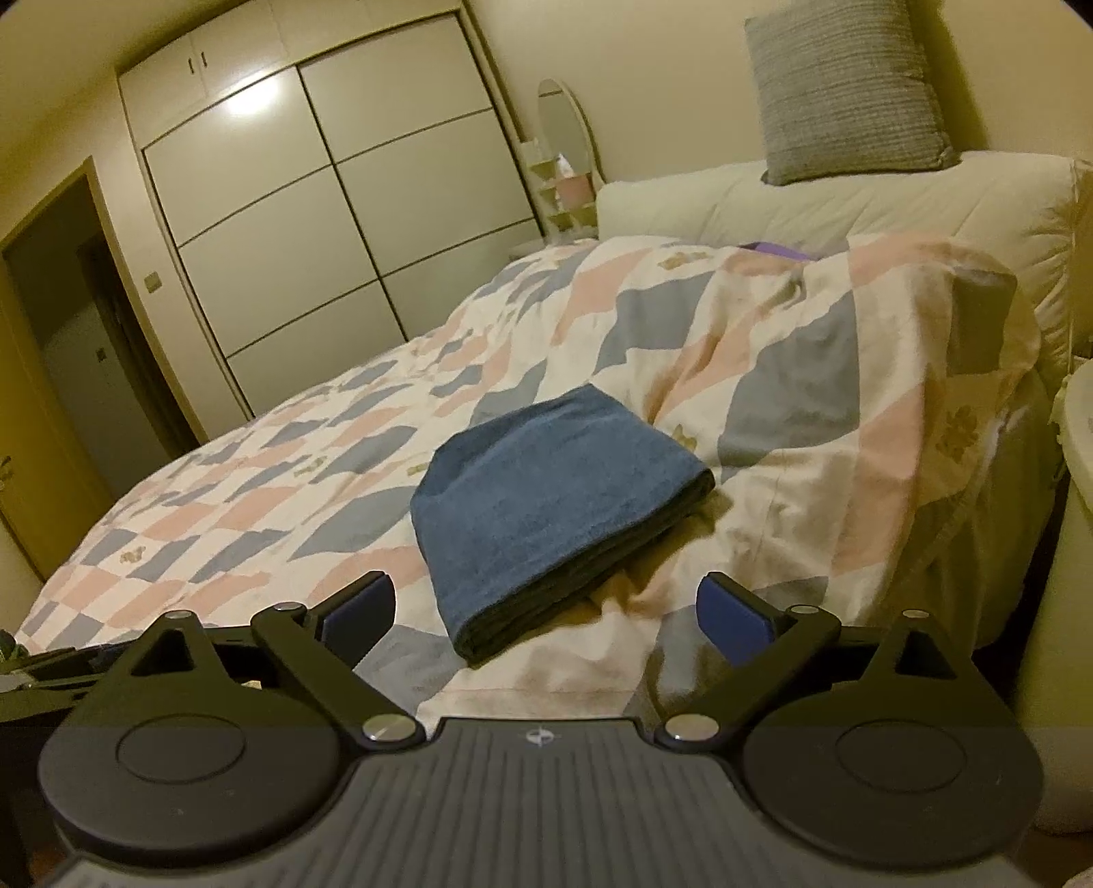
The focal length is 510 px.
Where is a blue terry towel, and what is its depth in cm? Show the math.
Pixel: (533, 504)
Opposite edges: (432, 581), (641, 420)
Apparent size = √((641 - 432)² + (581 - 420)²) = 264 px
Actual size ≈ 23.1 cm
Depth = focal length · actual size / apparent size = 510 · 23.1 / 264 = 44.6 cm
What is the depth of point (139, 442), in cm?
259.8
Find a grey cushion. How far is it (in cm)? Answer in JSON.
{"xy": [848, 100], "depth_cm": 52.9}
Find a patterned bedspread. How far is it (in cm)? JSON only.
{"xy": [844, 390], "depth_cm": 37.0}
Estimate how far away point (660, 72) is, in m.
1.053
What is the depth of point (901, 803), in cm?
3.6
